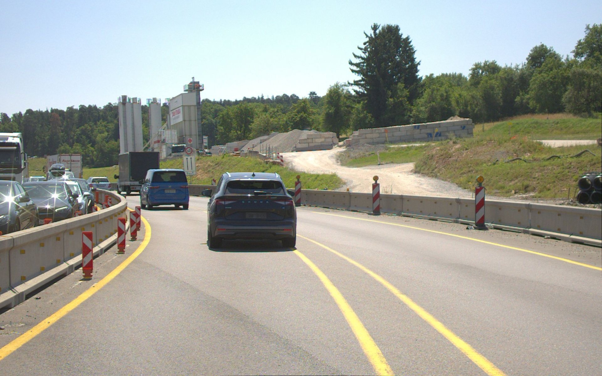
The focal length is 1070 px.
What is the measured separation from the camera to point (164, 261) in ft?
62.3

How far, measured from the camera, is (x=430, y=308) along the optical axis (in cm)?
1244

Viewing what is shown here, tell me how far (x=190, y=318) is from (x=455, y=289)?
13.9ft

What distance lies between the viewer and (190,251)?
21673 millimetres

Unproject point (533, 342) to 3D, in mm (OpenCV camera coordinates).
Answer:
(2159, 1447, 9880)

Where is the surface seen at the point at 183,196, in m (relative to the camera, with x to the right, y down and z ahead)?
(-5.18, 0.55, 48.37)

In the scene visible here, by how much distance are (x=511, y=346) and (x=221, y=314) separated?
3.50 m

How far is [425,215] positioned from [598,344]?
27.5m

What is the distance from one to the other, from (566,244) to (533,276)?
7627mm

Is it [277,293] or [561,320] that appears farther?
[277,293]

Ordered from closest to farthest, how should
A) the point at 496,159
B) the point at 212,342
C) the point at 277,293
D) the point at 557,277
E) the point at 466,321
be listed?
1. the point at 212,342
2. the point at 466,321
3. the point at 277,293
4. the point at 557,277
5. the point at 496,159

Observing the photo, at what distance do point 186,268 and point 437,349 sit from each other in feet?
28.4

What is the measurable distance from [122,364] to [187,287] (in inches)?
232

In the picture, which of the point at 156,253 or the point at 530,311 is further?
the point at 156,253

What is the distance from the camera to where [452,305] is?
12728 mm

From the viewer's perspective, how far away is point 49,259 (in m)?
14.6

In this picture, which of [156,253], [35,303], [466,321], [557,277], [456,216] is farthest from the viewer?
[456,216]

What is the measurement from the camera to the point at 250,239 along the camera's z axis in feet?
70.0

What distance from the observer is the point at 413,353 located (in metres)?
9.27

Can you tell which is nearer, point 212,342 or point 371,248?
point 212,342

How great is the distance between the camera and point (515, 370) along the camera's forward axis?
27.9ft

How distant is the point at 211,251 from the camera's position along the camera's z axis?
2173 cm

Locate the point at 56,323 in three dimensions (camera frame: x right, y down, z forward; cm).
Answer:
(-253, 144, 1121)
